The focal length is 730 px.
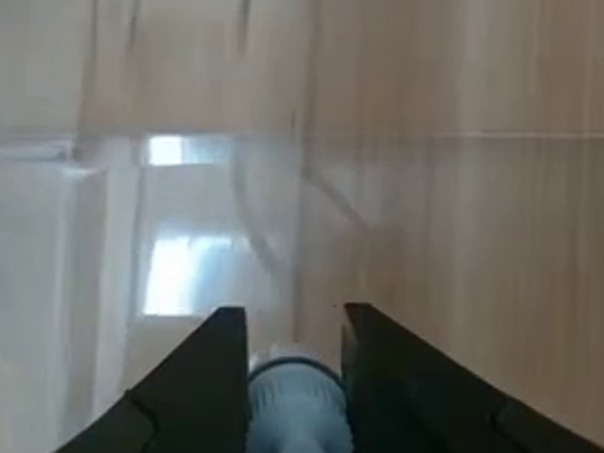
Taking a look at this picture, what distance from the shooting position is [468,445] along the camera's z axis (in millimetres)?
67

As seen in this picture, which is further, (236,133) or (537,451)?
(236,133)

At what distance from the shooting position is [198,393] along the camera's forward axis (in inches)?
2.96

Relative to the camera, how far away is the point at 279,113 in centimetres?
16.7

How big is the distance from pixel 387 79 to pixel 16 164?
9.0 cm

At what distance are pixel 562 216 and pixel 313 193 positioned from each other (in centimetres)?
5.4

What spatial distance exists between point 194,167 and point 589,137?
8.7 centimetres

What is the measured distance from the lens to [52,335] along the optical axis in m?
0.17

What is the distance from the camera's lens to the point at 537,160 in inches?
6.39

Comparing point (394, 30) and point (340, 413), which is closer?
point (340, 413)

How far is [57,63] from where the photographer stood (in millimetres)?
171

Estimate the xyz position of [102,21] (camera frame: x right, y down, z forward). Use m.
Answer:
(-0.048, -0.050, 0.171)

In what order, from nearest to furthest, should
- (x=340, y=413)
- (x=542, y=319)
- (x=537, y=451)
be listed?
(x=537, y=451)
(x=340, y=413)
(x=542, y=319)

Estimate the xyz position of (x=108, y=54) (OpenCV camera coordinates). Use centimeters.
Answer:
(-4.7, -4.1, 17.1)

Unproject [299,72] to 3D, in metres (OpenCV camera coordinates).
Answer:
(-0.001, -0.035, 0.167)

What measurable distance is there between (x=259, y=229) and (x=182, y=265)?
0.76 inches

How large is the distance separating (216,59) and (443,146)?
5.6 cm

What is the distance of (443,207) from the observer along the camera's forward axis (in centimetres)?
16.3

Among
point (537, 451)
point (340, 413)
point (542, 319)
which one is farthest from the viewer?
point (542, 319)

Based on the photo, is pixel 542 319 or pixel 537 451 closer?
pixel 537 451

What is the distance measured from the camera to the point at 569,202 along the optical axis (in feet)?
0.53

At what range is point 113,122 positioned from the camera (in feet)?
0.56

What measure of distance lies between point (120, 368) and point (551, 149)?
107 millimetres
